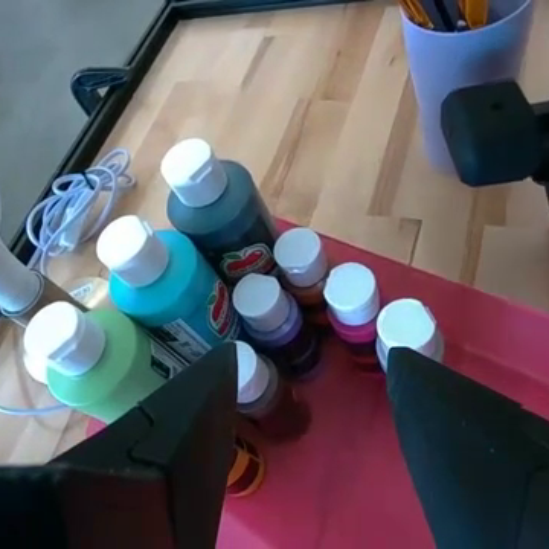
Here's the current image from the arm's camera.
the purple cup near (458, 60) distance (gripper tips): 10.1 inches
the pink bottle near (349, 288) camera distance: 9.8 inches
L/R offset to the pink bottle near (349, 288): 1.2 inches to the right
the pink tray near (336, 502) left/right from fingers: 1.2 inches to the right
